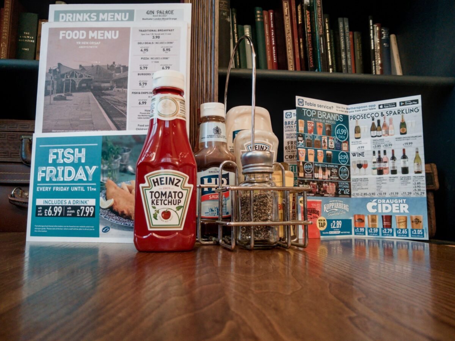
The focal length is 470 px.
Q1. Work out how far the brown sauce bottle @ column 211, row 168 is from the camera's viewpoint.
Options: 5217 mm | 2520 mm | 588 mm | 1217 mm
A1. 588 mm

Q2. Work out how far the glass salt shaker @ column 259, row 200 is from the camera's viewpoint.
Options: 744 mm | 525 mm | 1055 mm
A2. 525 mm

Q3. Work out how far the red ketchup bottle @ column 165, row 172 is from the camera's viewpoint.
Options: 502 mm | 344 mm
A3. 502 mm

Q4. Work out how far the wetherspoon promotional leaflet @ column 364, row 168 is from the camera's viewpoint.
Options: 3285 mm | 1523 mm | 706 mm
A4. 706 mm

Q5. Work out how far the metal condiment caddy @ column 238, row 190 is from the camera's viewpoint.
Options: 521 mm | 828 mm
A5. 521 mm

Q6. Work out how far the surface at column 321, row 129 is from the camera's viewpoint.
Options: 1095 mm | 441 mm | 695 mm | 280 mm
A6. 695 mm

